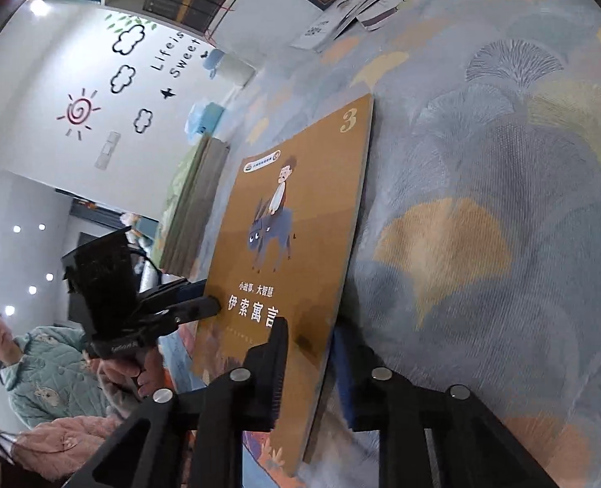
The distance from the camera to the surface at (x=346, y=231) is 13 centimetres.
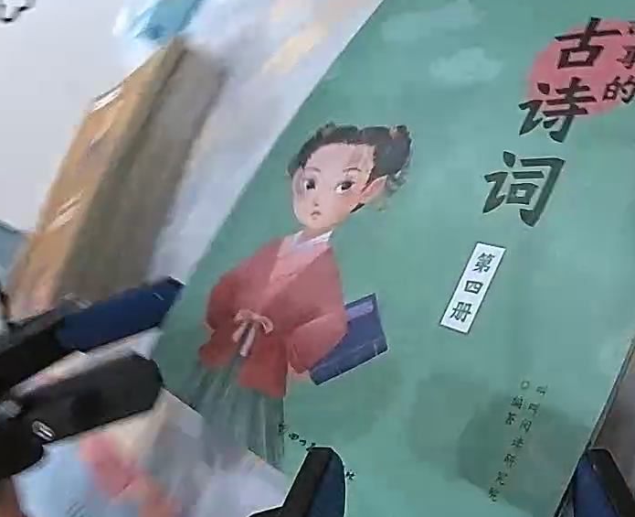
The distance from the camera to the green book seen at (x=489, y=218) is 16 centimetres.
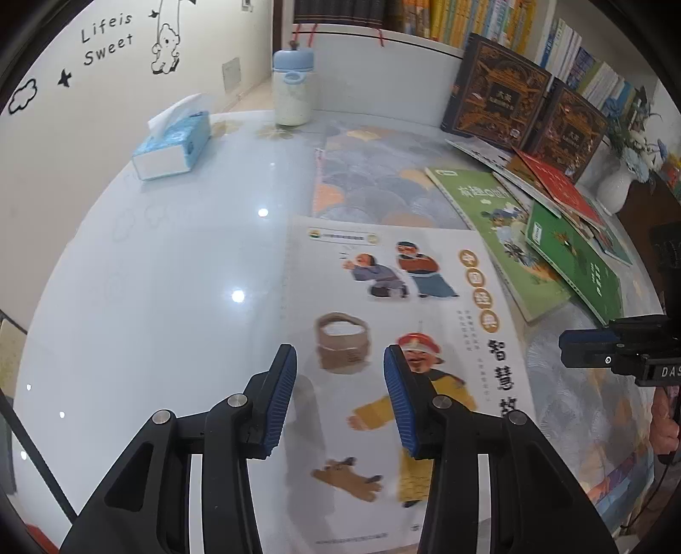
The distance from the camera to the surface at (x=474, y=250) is 20 centimetres.
